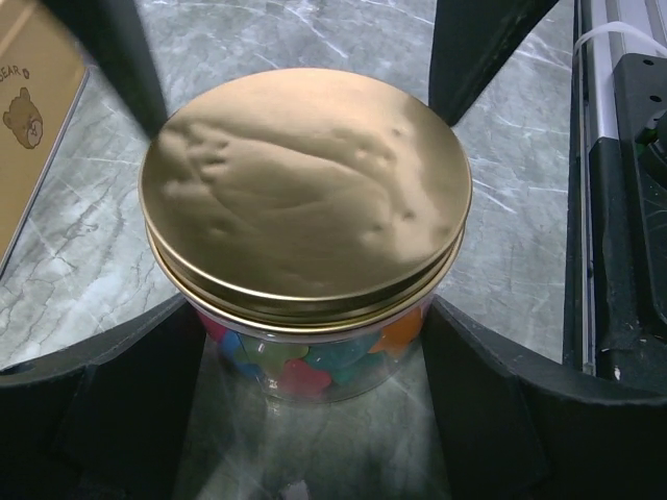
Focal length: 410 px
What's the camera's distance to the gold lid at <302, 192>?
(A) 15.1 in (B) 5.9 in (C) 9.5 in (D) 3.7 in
D
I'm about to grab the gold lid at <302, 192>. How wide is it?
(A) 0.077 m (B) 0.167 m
A
